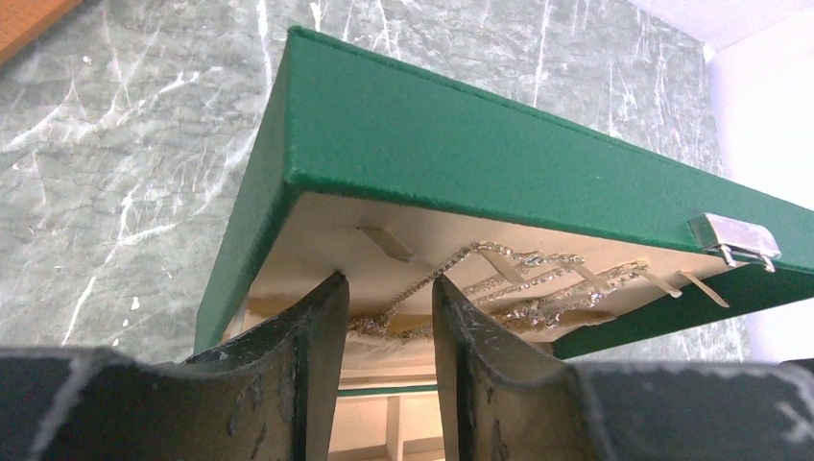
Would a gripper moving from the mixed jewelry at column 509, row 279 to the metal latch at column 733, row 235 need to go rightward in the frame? yes
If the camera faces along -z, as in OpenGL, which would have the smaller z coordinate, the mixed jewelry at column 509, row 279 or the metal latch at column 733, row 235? the mixed jewelry
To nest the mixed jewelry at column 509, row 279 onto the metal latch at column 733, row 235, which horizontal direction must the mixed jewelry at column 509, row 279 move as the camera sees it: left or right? right
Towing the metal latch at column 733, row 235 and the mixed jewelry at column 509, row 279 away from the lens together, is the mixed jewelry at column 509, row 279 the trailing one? no
